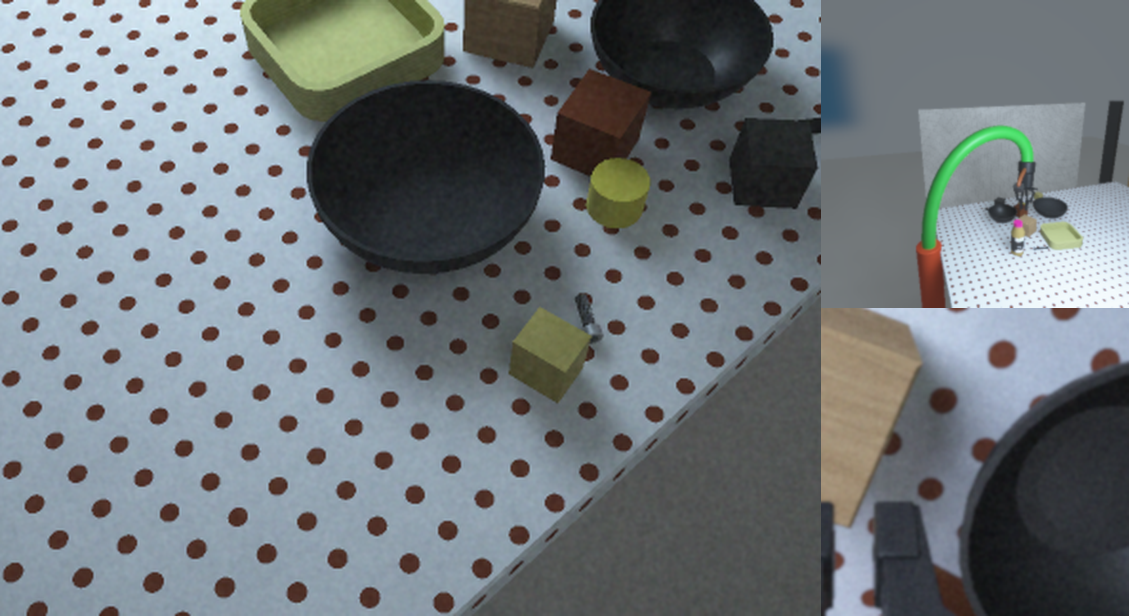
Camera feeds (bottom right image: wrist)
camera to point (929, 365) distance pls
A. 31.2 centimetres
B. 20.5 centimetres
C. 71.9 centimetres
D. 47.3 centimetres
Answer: B. 20.5 centimetres
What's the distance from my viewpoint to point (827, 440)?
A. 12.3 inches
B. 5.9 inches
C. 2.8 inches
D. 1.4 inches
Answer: B. 5.9 inches
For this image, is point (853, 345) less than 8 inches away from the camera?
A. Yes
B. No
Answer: A. Yes
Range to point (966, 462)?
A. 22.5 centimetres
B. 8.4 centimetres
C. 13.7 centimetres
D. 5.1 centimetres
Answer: A. 22.5 centimetres
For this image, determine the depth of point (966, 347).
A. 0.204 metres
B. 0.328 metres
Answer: A. 0.204 metres
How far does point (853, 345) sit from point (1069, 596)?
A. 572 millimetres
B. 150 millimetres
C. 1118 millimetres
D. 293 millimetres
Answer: B. 150 millimetres
